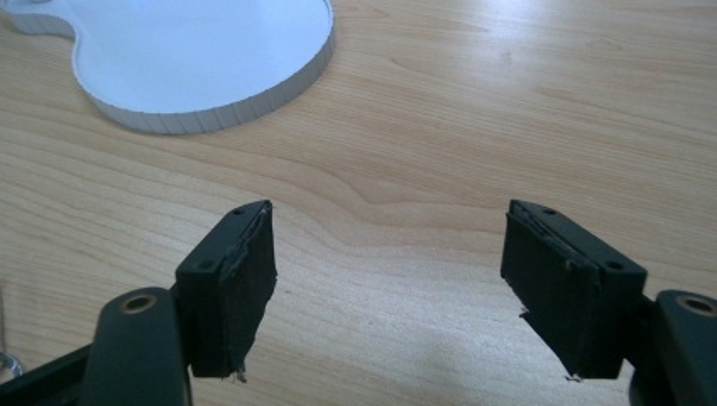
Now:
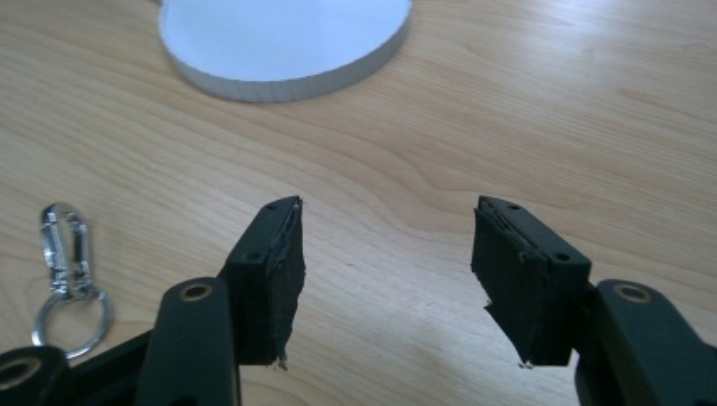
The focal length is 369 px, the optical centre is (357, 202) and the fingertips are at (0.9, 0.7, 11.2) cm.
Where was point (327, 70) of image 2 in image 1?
[253, 94]
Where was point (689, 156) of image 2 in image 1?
[603, 145]
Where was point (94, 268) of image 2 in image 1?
[5, 334]
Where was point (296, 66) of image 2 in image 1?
[220, 94]
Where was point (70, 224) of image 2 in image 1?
out of view
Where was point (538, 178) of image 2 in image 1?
[468, 181]
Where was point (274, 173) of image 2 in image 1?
[204, 205]
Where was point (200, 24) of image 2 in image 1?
[116, 59]
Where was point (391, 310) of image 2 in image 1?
[332, 333]
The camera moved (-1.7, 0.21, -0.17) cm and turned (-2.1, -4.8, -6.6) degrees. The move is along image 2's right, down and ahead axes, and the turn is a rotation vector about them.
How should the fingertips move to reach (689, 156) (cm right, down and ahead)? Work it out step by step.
Match in image 1: (603, 145)
Lens distortion: small
Corrected for the turn = (603, 145) rotated by (2.1, 4.8, 6.6) degrees = (658, 160)
Disparity in x = 658 - 689 = -31 px
Pixels from centre = 658 - 357 = 301 px
Depth = (focal length * move right - pixels from centre * move ahead) / disparity = (369 * (-1.7) - 301 * (-0.17)) / (-31) = (-627.3 - (-51.17)) / (-31) = -576.13 / (-31) = 18.6 cm
Right of the camera: about 16.9 cm
Down from the camera: about -2.3 cm
From the fingertips = (right, down, depth) - fingertips = (16.9, -2.3, 18.6) - (0.9, 0.7, 11.2) = (16.0, -3.0, 7.4) cm
If I closed now, would that point be between the fingertips? no
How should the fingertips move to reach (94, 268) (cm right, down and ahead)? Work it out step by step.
Match in image 1: (5, 334)
Lens distortion: small
Corrected for the turn = (5, 334) rotated by (2.1, 4.8, 6.6) degrees = (52, 274)
Disparity in x = 52 - 94 = -42 px
Pixels from centre = 52 - 357 = -305 px
Depth = (focal length * move right - pixels from centre * move ahead) / disparity = (369 * (-1.7) - (-305) * (-0.17)) / (-42) = (-627.3 - 51.85) / (-42) = -679.15 / (-42) = 16.2 cm
Right of the camera: about -11.7 cm
Down from the camera: about 3.0 cm
From the fingertips = (right, down, depth) - fingertips = (-11.7, 3.0, 16.2) - (0.9, 0.7, 11.2) = (-12.6, 2.3, 5.0) cm
If I closed now, would that point be between the fingertips? no
